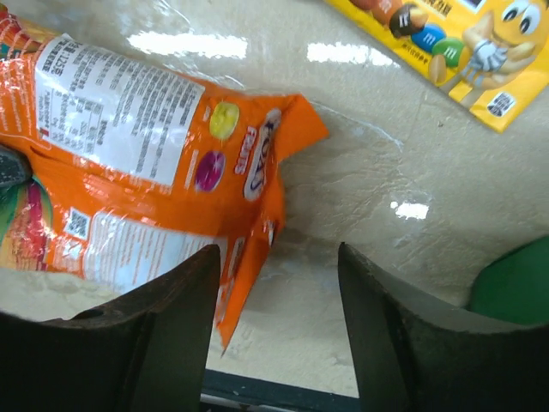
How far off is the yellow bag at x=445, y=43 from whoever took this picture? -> 134 millimeters
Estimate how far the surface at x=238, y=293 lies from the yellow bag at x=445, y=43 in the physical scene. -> 137 millimeters
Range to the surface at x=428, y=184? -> 165 millimeters
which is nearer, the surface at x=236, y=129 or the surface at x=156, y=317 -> the surface at x=156, y=317
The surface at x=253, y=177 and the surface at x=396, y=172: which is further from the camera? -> the surface at x=396, y=172
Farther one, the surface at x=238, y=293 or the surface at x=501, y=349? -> the surface at x=238, y=293
